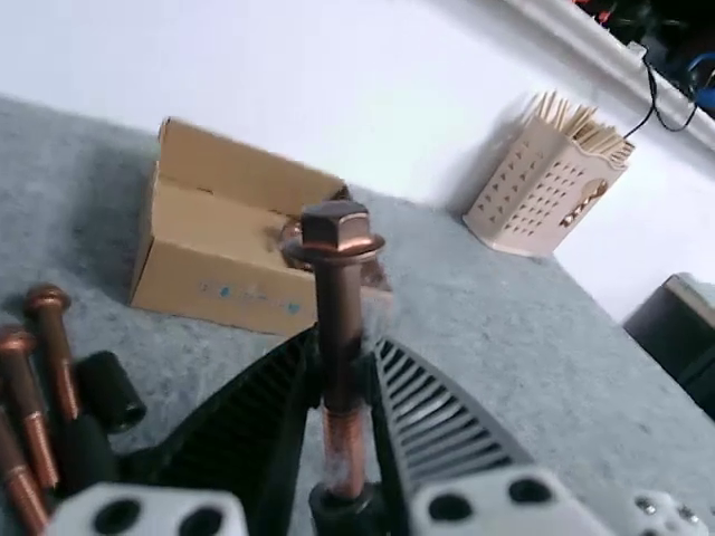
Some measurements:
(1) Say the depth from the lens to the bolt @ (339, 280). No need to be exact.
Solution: 103 millimeters
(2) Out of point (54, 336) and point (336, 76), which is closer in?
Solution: point (54, 336)
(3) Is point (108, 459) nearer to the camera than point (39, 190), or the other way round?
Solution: point (108, 459)
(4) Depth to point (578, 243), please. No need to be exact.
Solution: 720 millimeters
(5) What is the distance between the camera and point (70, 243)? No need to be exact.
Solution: 286 millimeters
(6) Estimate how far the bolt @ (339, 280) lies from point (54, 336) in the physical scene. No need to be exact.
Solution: 180 millimeters
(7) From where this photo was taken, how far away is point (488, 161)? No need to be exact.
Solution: 589 millimeters
